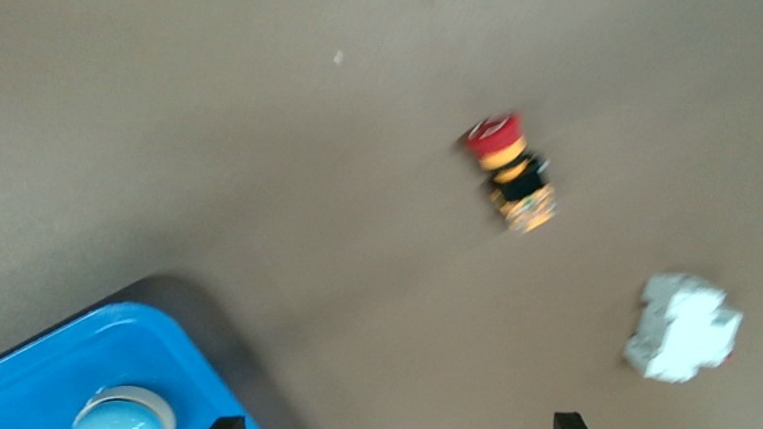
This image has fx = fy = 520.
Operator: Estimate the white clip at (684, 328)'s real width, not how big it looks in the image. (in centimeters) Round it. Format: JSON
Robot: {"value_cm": 8}
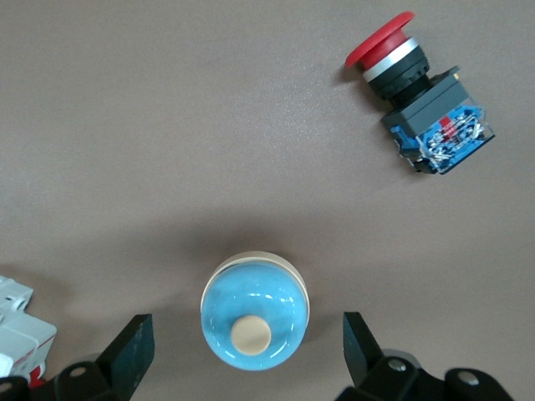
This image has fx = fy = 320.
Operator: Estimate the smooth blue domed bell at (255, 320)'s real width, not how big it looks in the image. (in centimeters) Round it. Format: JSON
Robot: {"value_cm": 6}
